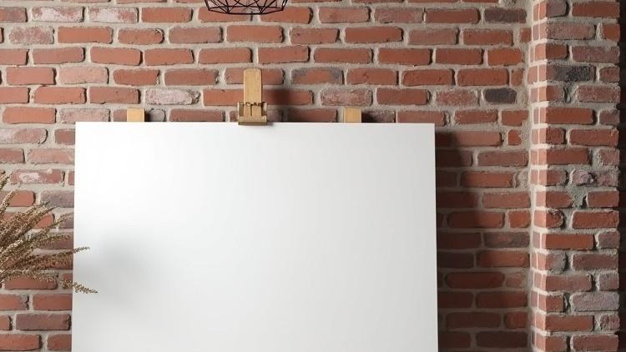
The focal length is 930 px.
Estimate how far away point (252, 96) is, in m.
3.947
